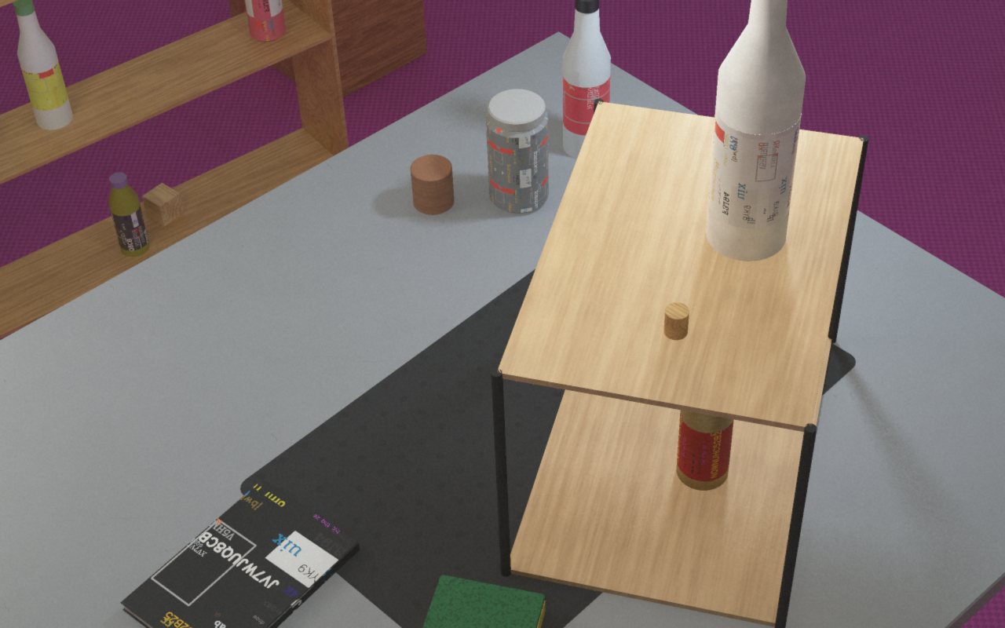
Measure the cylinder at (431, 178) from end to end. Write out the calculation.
True span ≈ 7.5 cm
Endpoints: (430, 154), (434, 215)
Span in pixels = sqrt((434 - 430)^2 + (215 - 154)^2) = 61 px
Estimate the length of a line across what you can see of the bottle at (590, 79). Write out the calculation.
True span ≈ 5.8 cm
Endpoints: (563, 79), (609, 79)
Span in pixels = 609 - 563 = 46 px
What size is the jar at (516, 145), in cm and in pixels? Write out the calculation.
True span ≈ 15.5 cm
Endpoints: (516, 89), (518, 213)
Span in pixels = sqrt((518 - 516)^2 + (213 - 89)^2) = 124 px
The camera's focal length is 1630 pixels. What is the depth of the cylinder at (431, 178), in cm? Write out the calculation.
Distance from the camera = focal length * true span / span in pixels = 1630 * 7.5 / 61 = 200.4 cm
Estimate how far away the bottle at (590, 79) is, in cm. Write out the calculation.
Distance from the camera = focal length * true span / span in pixels = 1630 * 5.8 / 46 = 205.5 cm
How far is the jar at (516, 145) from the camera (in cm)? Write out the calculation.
Distance from the camera = focal length * true span / span in pixels = 1630 * 15.5 / 124 = 203.8 cm
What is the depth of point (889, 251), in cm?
196.7
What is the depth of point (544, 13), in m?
4.00
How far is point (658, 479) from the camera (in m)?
1.71
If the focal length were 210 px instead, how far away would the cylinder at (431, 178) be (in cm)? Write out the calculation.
Distance from the camera = focal length * true span / span in pixels = 210 * 7.5 / 61 = 25.8 cm
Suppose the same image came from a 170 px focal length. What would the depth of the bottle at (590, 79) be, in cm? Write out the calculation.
Distance from the camera = focal length * true span / span in pixels = 170 * 5.8 / 46 = 21.4 cm
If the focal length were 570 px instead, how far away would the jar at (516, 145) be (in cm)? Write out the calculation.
Distance from the camera = focal length * true span / span in pixels = 570 * 15.5 / 124 = 71.2 cm
